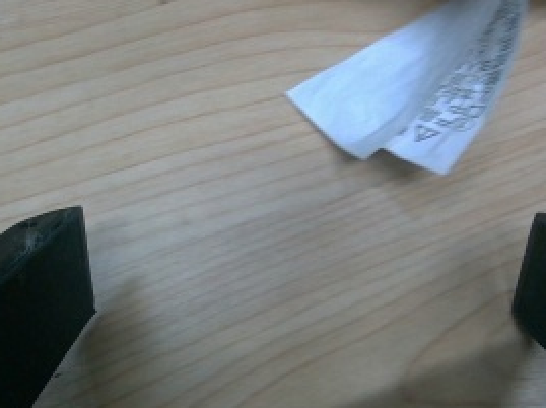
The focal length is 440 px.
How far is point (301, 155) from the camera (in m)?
0.117
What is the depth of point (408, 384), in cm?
9.1
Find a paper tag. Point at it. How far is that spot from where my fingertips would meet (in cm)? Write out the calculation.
Where the fingertips would meet: at (299, 240), depth ≈ 11.4 cm
Paper tag: at (402, 98), depth ≈ 11.7 cm
Forward = object depth - fingertip depth = 11.7 - 11.4 = 0.3 cm
Right of the fingertips ≈ 2.8 cm
Down from the fingertips ≈ -3.8 cm
Distance = √(forward² + right² + down²) = √(0.3² + 2.8² + (-3.8)²) = 4.7 cm
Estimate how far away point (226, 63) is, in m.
0.131
